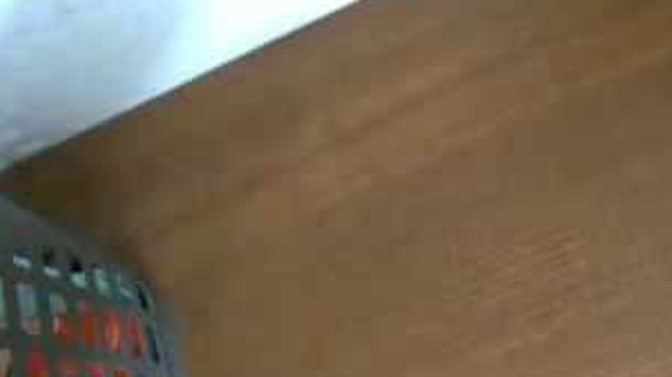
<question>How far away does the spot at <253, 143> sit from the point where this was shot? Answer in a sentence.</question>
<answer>From where the picture was taken, the spot at <253, 143> is about 55.4 cm away.</answer>
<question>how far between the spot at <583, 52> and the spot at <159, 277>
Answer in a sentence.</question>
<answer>The spot at <583, 52> and the spot at <159, 277> sit about 34.2 cm from each other.</answer>
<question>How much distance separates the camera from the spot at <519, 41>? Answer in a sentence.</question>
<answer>The depth of the spot at <519, 41> is 49.7 cm.</answer>
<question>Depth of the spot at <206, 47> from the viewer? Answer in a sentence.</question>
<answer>Along the camera's viewing axis, the spot at <206, 47> is 56.5 cm out.</answer>
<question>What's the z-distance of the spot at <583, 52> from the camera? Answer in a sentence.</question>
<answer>The camera is separated from the spot at <583, 52> by 47.6 cm.</answer>
